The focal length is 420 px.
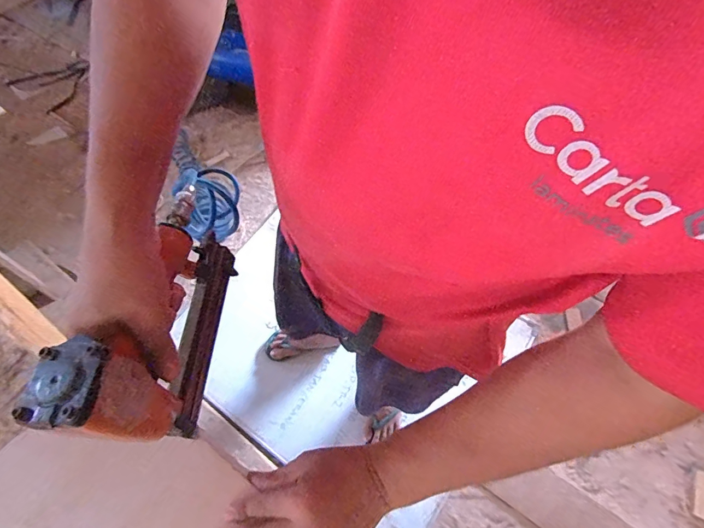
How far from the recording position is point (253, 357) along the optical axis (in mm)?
1282

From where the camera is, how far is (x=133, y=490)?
0.395 meters

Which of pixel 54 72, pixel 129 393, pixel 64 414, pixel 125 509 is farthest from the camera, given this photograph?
pixel 54 72

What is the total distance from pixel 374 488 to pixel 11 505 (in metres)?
0.340

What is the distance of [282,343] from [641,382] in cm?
109.4

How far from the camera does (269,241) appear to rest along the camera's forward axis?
1.417 m

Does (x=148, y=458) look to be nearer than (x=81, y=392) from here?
No

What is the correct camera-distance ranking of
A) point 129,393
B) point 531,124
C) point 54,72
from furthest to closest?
point 54,72 → point 129,393 → point 531,124

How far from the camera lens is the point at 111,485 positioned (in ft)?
1.291

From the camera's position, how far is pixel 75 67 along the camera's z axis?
1.928 metres

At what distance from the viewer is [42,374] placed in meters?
0.281

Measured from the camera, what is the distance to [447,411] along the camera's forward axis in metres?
0.369

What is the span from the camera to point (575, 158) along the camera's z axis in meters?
0.171

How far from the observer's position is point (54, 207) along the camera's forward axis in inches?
59.90

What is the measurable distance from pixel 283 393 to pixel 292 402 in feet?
0.130

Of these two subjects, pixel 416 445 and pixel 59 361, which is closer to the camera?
pixel 59 361

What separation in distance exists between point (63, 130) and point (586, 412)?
6.940ft

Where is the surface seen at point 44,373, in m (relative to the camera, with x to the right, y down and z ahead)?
(-0.215, 0.076, 0.282)

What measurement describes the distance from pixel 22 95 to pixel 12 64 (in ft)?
0.692

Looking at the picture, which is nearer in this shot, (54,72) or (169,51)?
(169,51)

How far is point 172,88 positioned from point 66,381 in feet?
0.777

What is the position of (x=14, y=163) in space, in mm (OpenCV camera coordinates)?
(-1218, -361, 1454)

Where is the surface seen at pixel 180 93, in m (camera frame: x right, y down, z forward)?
(-0.144, -0.143, 0.343)
